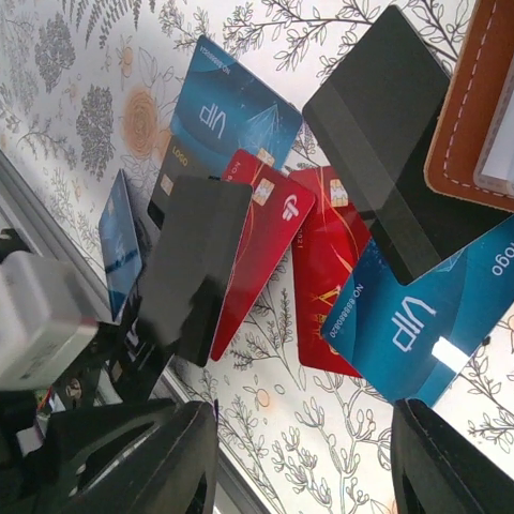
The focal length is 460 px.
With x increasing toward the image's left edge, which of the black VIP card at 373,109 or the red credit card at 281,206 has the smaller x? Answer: the black VIP card
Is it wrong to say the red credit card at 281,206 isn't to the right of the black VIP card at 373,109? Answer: no
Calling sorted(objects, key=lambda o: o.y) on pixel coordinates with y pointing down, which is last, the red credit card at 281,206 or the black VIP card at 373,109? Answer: the red credit card
